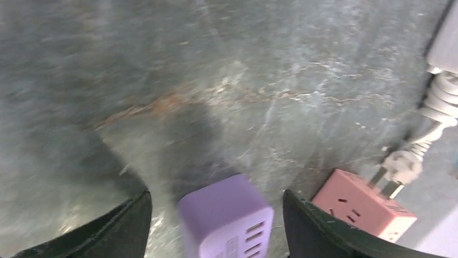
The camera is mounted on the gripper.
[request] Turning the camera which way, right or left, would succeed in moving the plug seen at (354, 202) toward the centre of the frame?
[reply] Right.
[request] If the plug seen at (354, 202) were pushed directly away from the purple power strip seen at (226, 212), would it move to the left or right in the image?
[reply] Right.
